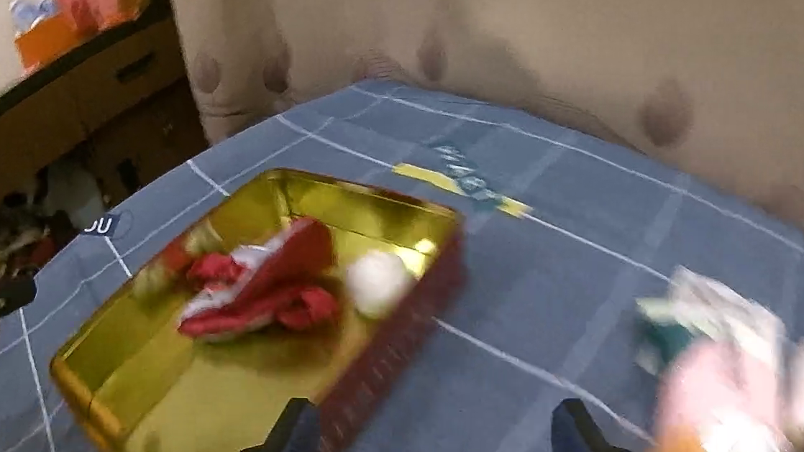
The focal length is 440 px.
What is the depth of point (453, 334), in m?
0.265
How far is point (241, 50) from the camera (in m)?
0.626
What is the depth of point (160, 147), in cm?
78.4
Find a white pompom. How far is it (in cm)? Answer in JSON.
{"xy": [378, 279], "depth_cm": 25.8}
